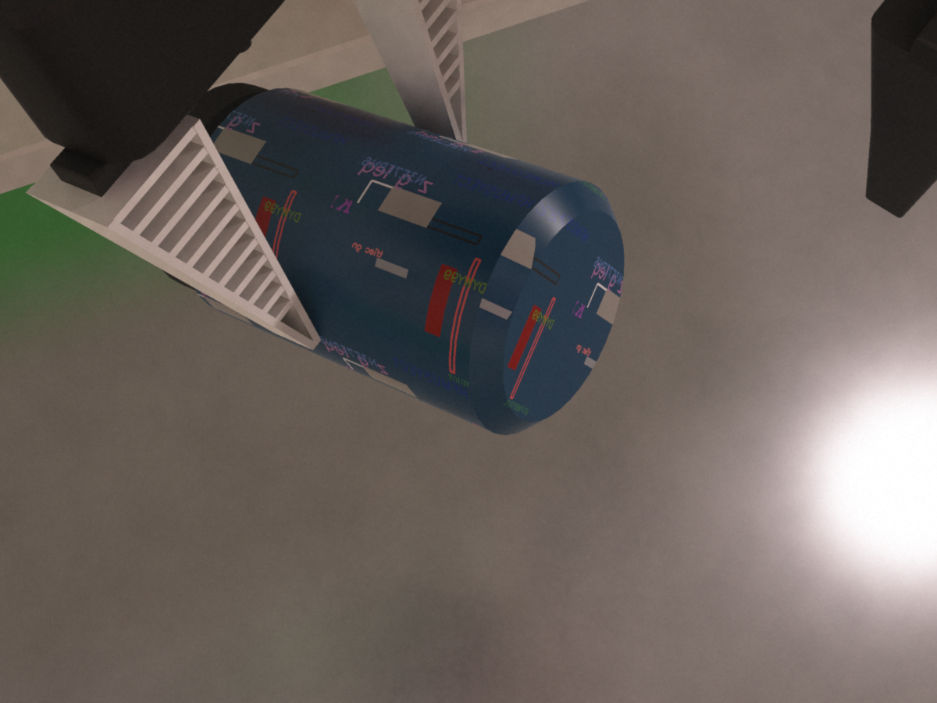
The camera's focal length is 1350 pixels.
What's the depth of the jar at (x=425, y=253) in this frame (meters)? approximately 0.332 meters
Does the surface at (x=253, y=204) or the surface at (x=50, y=148) sit farther from the camera? the surface at (x=50, y=148)
Please tell me the depth of the surface at (x=328, y=100) as seen from the camera. [meters] approximately 0.384 meters
distance camera the surface at (x=133, y=176)
[meters] approximately 0.283 meters
please estimate depth for the surface at (x=906, y=350)
[meters] approximately 1.280 meters
Tell me which of the surface at (x=212, y=232) and the surface at (x=793, y=283) is more distant from the lens. the surface at (x=793, y=283)
Please compute the straight-line distance between the jar at (x=425, y=253) and the surface at (x=50, y=148). [meters] approximately 0.285 meters
